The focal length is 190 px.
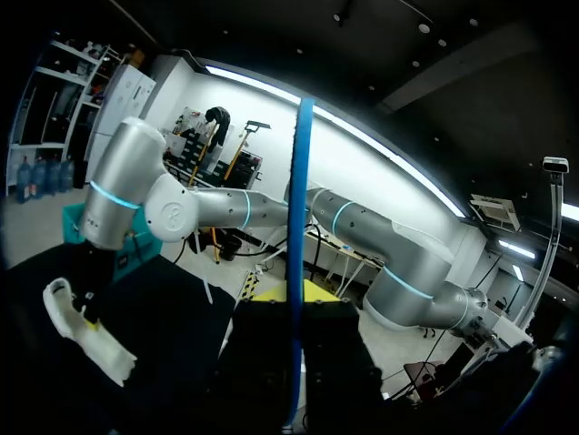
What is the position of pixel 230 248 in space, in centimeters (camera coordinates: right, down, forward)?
(-78.4, 41.7, 244.0)

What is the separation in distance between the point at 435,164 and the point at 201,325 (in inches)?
160.87

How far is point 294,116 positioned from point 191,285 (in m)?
3.026

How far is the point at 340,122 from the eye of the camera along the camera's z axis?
2574 millimetres

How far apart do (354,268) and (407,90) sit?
296.3 cm

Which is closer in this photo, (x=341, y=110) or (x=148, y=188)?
(x=148, y=188)

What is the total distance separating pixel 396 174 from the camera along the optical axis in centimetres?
310.3

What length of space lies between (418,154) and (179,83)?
15.746 feet

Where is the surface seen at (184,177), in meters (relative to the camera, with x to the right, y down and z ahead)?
(-1.803, -0.663, 2.867)

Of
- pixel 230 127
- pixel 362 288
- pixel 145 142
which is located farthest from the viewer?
pixel 362 288

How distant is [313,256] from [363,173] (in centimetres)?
171.6

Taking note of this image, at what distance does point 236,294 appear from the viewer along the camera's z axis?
6.347 ft

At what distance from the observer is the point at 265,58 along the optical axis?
7.921ft

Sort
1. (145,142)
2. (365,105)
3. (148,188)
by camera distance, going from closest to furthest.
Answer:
(145,142)
(148,188)
(365,105)

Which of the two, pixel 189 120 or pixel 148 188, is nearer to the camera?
pixel 148 188

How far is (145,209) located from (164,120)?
4056 millimetres

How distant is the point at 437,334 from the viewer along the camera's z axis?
2559 millimetres

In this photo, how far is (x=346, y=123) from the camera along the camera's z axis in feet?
8.235

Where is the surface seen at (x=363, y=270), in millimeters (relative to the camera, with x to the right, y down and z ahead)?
(1392, 1017, 3355)

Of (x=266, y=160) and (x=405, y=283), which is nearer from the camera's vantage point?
(x=405, y=283)

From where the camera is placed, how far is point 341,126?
9.598ft

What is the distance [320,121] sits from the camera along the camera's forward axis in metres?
2.916

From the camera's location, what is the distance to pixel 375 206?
10.470ft
